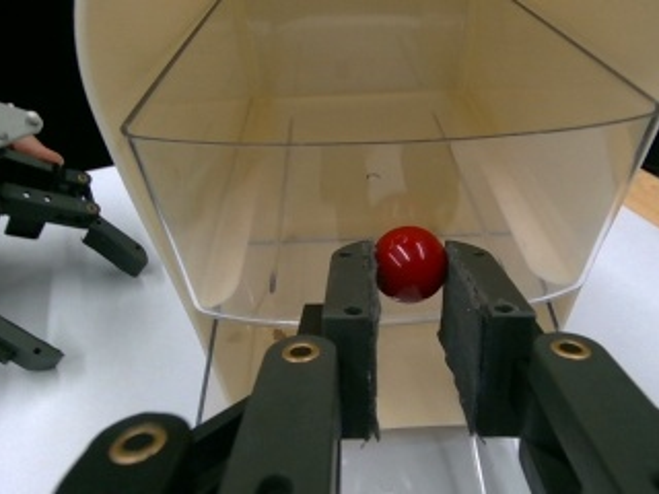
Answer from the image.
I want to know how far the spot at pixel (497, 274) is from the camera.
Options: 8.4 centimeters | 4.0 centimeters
8.4 centimeters
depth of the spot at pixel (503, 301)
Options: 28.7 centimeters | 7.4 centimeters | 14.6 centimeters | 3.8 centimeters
7.4 centimeters
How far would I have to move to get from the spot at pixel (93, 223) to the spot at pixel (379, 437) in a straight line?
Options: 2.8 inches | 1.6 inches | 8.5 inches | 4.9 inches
8.5 inches
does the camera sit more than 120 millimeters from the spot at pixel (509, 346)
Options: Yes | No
No
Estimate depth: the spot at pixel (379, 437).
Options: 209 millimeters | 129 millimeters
209 millimeters
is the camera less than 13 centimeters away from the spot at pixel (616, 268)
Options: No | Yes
No
